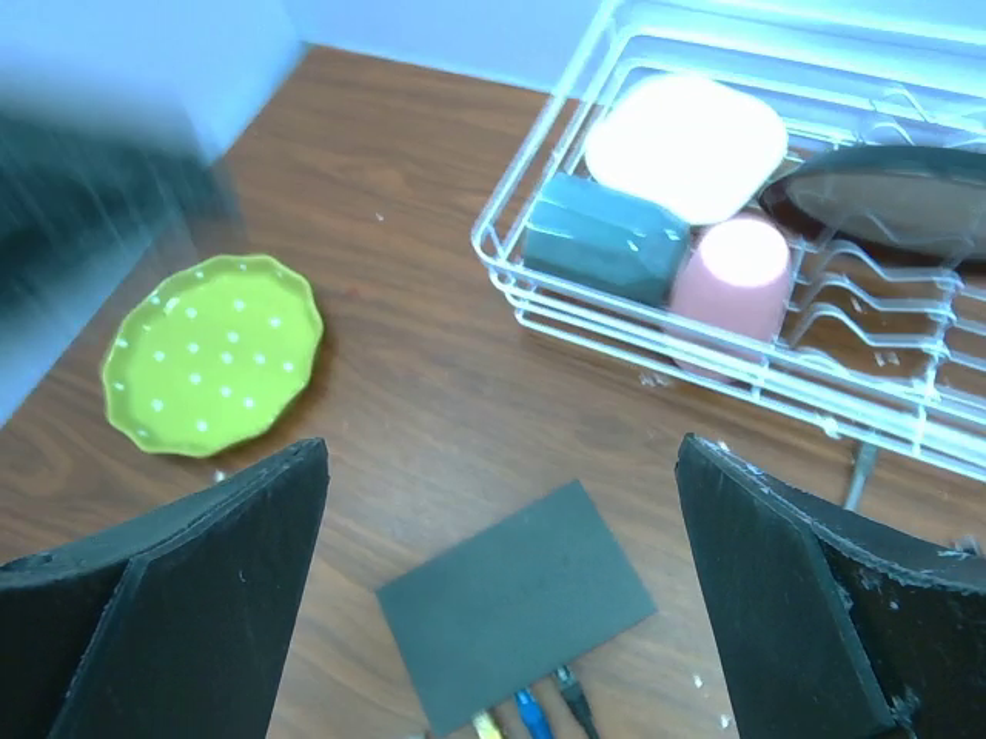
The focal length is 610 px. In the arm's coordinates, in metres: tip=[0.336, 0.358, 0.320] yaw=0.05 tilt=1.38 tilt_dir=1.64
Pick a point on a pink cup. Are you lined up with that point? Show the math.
Pink cup: pixel (734, 280)
Going straight down, the gripper lands at: (561, 612)
Gap right in the image ≈ 0.117 m
Gap up in the image ≈ 0.169 m
Image right, in the arm's axes = (cos(yaw), sin(yaw)) = (cos(0.05), sin(0.05)) = (0.999, 0.050)
Image up, in the arm's axes = (-sin(yaw), cos(yaw)) = (-0.050, 0.999)
Move = gap right × image right + gap up × image up = 0.117 × (0.999, 0.050) + 0.169 × (-0.050, 0.999) = (0.108, 0.175) m
Goal = tip + move = (0.336, 0.358) + (0.108, 0.175) = (0.444, 0.533) m
Distance to move = √(0.108² + 0.175²) = 0.206 m
Lined up (within 0.02 m)? 0.206 ≥ 0.02, so no
